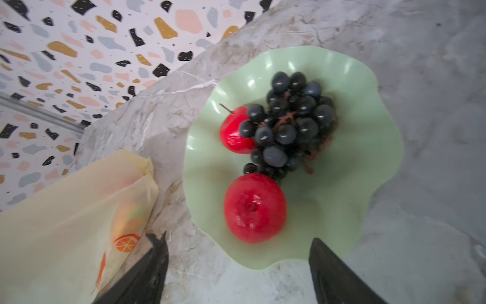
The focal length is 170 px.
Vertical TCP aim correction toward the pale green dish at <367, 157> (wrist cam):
up
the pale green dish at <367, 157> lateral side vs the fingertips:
right
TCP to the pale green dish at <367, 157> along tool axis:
6.8 cm
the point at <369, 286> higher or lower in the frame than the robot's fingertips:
lower
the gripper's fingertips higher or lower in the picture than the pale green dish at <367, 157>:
lower
